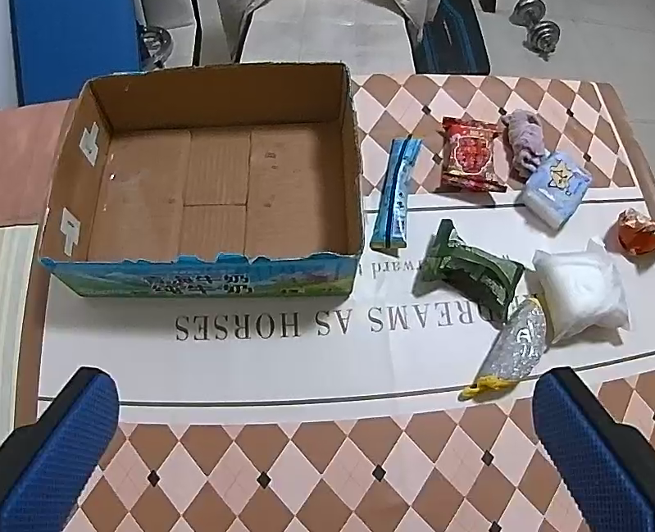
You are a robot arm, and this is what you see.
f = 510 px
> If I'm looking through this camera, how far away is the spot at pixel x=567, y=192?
about 59.9cm
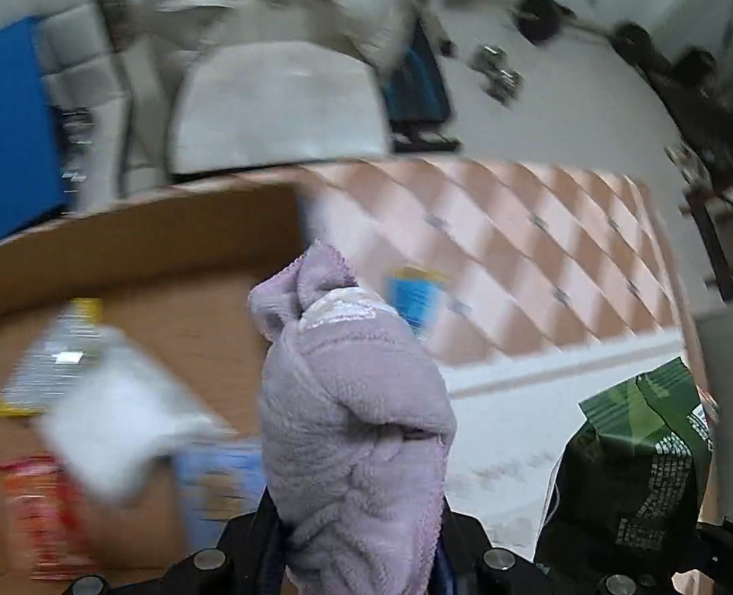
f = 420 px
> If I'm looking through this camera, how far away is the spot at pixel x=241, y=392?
about 31.0cm
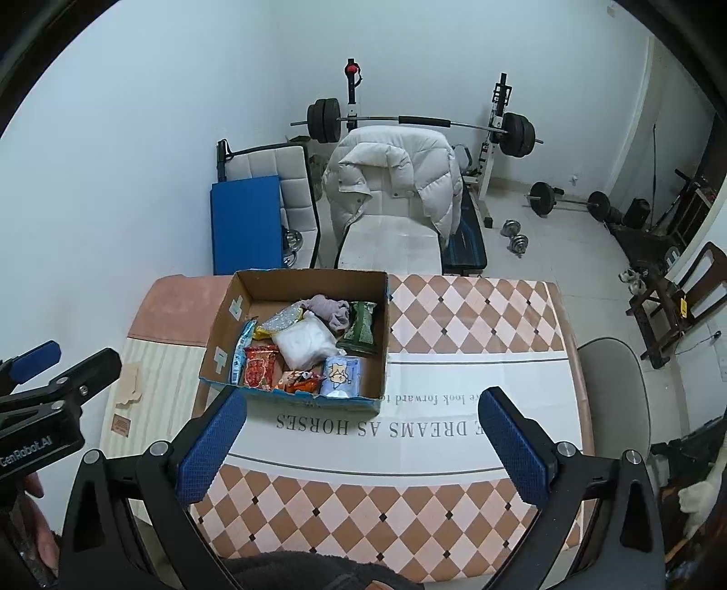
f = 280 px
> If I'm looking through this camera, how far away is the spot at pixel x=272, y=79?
about 124.8cm
